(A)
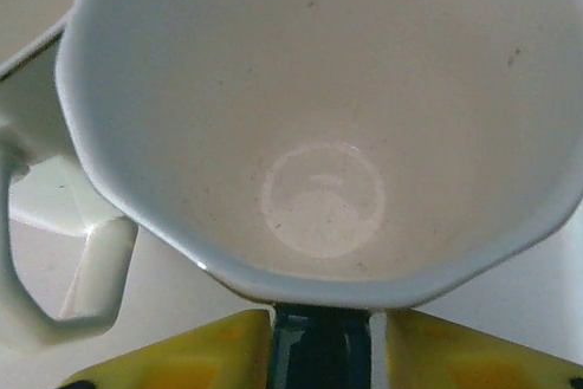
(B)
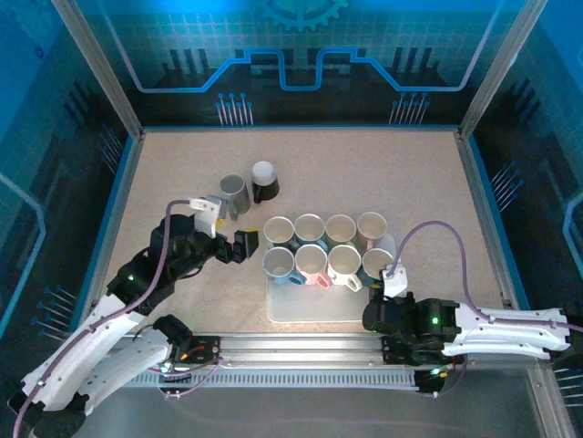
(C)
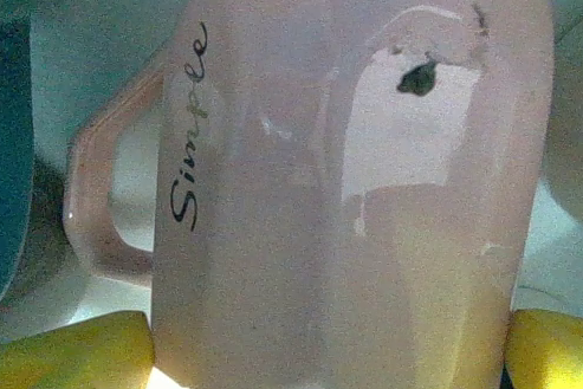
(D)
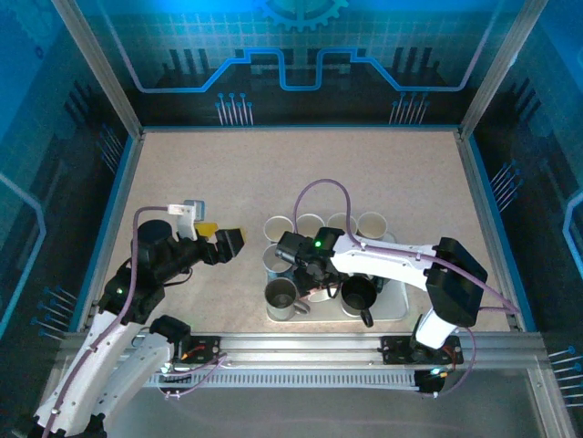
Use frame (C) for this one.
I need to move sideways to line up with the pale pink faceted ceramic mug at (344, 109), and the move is 0.2 cm right.
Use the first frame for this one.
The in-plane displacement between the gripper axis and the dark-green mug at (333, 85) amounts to 0.1 cm right and 3.6 cm up.
